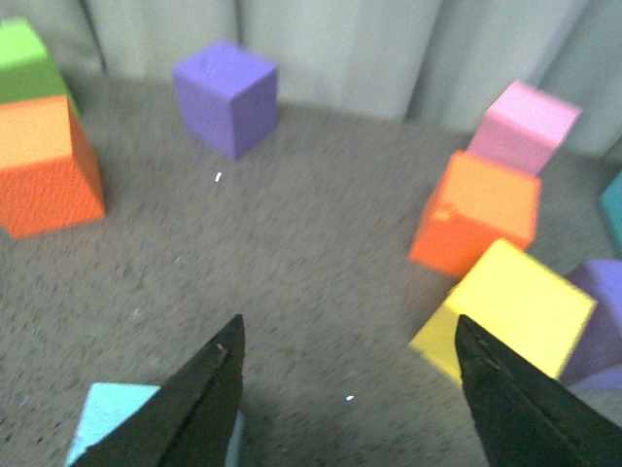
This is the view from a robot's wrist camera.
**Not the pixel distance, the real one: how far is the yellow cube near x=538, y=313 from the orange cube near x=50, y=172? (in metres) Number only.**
0.306

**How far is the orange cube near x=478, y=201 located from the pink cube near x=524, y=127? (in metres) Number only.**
0.111

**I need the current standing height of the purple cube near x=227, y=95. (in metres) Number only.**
0.067

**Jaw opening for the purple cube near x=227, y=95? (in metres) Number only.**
0.100

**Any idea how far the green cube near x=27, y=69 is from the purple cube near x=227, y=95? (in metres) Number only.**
0.165

